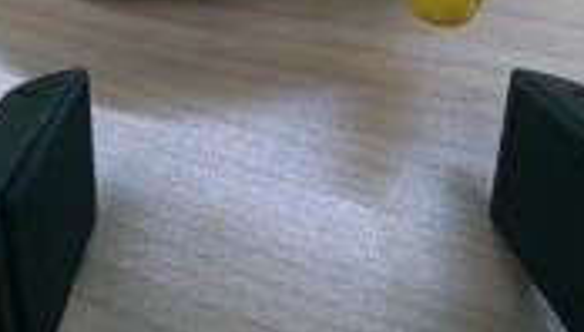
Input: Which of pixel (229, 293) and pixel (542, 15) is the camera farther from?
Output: Pixel (542, 15).
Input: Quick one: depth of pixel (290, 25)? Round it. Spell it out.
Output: Five inches.
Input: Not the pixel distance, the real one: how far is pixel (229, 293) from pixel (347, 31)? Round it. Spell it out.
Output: Two inches.
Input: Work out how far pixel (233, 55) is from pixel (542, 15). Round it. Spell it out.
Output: Two inches.
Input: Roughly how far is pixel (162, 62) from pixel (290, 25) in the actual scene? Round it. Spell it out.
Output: One inch.
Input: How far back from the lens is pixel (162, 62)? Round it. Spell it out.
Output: Five inches.
